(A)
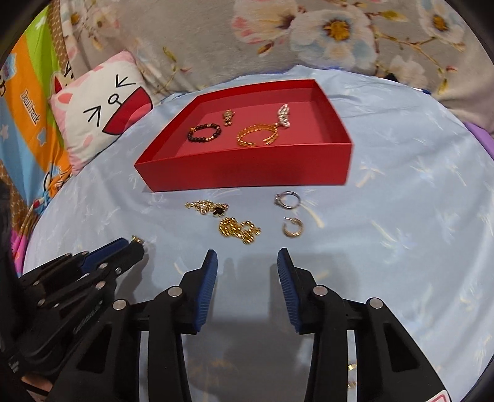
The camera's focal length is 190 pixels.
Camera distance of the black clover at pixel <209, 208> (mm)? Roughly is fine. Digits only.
194
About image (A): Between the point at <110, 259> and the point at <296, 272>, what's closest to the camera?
point at <296, 272>
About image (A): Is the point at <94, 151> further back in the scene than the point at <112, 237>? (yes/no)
Yes.
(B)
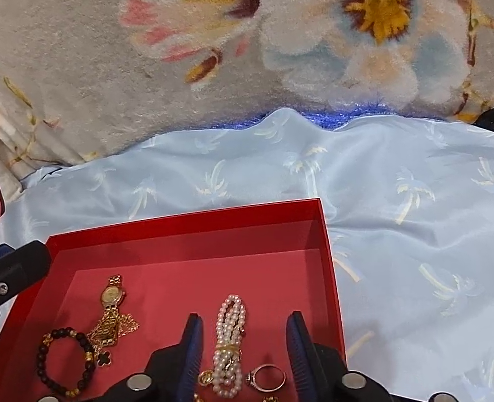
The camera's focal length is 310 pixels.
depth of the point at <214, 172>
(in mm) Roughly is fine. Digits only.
294
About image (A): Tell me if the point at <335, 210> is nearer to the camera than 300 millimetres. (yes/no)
Yes.
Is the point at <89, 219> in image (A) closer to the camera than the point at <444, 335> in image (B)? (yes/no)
No.
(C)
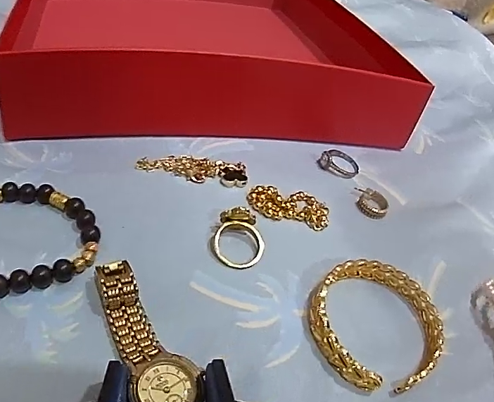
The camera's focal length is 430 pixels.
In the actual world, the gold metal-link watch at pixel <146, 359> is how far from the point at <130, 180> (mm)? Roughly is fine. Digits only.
89
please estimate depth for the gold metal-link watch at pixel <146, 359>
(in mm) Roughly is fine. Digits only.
124
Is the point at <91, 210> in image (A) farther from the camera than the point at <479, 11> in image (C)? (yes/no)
No.
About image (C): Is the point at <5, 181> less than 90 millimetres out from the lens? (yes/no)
No.
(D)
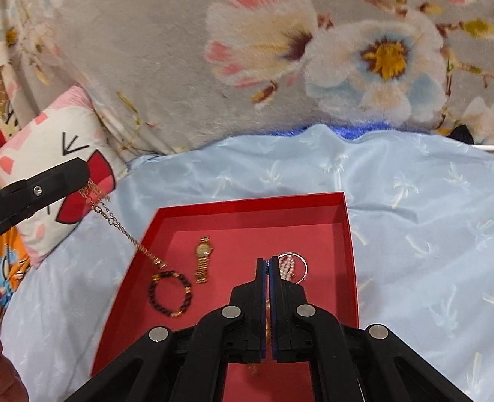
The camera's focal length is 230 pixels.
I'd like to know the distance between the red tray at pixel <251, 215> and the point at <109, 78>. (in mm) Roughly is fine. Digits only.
409
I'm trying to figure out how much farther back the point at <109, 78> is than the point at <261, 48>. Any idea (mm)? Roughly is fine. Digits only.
92
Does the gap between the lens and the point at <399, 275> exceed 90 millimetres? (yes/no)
Yes.
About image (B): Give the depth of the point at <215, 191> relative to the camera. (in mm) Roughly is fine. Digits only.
282
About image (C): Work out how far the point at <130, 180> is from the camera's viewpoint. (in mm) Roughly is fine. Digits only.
189
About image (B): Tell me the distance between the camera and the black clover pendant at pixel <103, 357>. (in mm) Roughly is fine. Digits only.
188
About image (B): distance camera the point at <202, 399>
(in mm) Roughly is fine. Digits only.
156
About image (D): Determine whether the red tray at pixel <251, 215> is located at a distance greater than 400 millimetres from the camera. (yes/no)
No.
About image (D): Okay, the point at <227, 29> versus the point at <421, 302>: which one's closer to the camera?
point at <421, 302>
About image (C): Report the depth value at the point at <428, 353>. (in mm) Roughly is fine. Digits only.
158
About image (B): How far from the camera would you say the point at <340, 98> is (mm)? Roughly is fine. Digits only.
325
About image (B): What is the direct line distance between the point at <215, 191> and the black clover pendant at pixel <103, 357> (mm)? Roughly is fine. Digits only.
171
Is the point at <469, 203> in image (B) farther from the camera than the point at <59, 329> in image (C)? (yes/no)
Yes.
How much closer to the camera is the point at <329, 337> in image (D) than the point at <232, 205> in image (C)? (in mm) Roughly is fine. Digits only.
134
